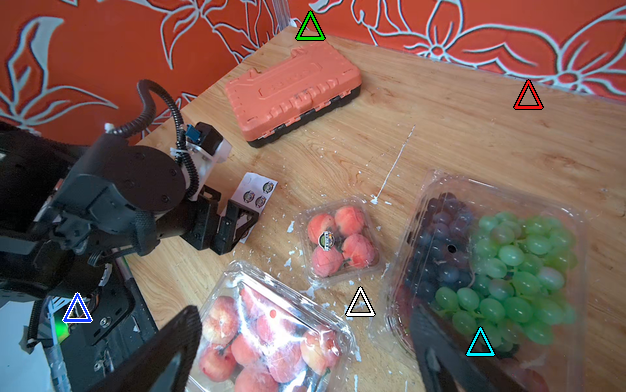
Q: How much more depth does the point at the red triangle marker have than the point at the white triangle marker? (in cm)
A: by 11.4 cm
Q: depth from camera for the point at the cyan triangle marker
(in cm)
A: About 20.1 cm.
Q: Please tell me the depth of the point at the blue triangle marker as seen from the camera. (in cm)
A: The depth is 35.3 cm.
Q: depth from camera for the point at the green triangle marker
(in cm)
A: Approximately 71.2 cm.
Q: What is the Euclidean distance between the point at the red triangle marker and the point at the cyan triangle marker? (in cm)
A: Roughly 43.4 cm.
